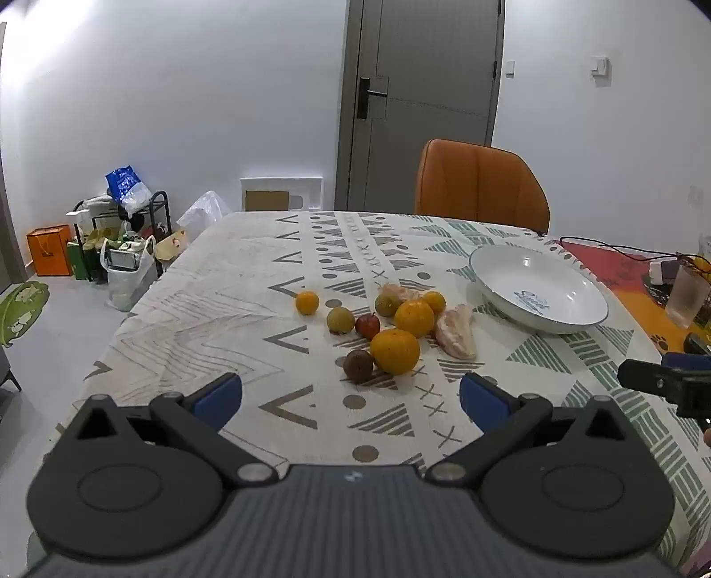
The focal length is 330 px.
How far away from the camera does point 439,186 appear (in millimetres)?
832

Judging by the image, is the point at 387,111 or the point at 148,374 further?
the point at 387,111

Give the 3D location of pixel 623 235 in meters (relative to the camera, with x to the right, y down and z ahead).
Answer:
(0.946, -0.213, 0.850)

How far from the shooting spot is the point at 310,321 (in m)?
0.342

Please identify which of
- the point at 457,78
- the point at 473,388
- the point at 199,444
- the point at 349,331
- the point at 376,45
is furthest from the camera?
the point at 457,78

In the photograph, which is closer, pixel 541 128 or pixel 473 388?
pixel 473 388

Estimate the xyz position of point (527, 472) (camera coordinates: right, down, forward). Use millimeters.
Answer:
(36, 36, 54)

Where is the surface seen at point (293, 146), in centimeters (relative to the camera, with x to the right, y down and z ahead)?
(-32.1, -81.2, 163.9)

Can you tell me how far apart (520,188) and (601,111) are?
1.806 feet

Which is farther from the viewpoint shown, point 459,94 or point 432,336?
point 459,94

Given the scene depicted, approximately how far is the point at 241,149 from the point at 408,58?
1035 mm

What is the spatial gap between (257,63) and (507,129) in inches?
54.84

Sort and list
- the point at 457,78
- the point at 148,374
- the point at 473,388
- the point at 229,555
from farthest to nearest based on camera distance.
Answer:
the point at 457,78 > the point at 148,374 > the point at 473,388 > the point at 229,555

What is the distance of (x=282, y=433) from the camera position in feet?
0.725

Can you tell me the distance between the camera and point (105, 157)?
1468 millimetres

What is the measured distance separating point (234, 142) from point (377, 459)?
1.802 metres

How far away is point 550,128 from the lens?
116.2 cm

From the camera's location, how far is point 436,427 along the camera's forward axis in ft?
0.775

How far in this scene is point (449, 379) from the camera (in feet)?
0.926

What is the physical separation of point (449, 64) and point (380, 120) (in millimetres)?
543

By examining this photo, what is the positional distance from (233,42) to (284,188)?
90.7 centimetres

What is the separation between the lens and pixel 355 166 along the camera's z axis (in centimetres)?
172.9

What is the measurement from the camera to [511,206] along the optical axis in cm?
92.7
